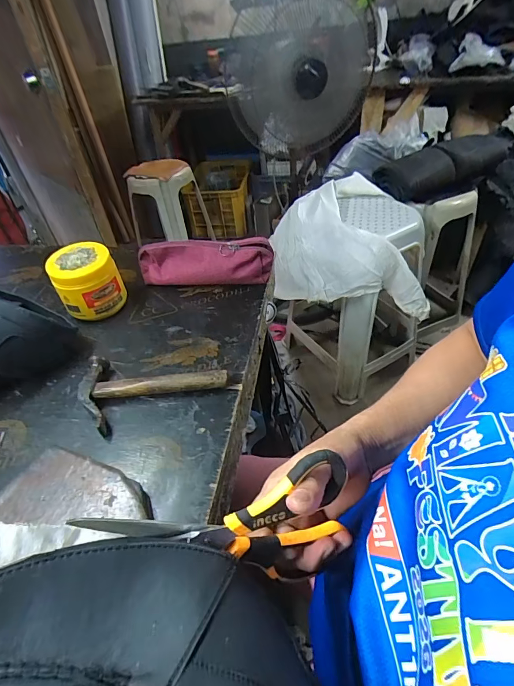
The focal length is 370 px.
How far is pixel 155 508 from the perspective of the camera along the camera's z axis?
367 millimetres

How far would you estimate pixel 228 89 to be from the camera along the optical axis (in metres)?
1.730

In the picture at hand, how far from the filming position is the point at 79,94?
6.960 ft

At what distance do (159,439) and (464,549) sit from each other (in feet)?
1.048

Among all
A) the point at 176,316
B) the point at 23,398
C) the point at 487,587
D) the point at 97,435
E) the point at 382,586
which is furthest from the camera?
the point at 176,316

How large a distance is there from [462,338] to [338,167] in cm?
125.8

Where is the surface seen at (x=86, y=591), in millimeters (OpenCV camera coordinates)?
(-94, 137, 203)

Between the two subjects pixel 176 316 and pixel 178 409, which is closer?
pixel 178 409

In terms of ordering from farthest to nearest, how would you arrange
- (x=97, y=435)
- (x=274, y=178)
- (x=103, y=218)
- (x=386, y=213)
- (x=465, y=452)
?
(x=274, y=178)
(x=103, y=218)
(x=386, y=213)
(x=97, y=435)
(x=465, y=452)

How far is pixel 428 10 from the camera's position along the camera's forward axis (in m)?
1.520

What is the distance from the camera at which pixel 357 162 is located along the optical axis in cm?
140.0

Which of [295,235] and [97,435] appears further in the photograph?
[295,235]

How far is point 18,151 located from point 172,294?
5.813 ft

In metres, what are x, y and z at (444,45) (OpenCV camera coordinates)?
(0.707, -1.118, 1.385)

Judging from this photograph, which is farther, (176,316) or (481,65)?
(481,65)

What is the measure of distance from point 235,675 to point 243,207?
7.057 feet

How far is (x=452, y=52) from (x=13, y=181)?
2103 millimetres

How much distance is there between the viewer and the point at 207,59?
2121 mm

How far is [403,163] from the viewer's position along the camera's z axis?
111.7 cm

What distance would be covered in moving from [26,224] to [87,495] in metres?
2.219

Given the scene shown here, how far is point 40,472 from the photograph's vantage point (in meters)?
0.384

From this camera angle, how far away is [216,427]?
1.400 ft

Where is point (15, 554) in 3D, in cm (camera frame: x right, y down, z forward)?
(-13.1, 11.5, 20.0)
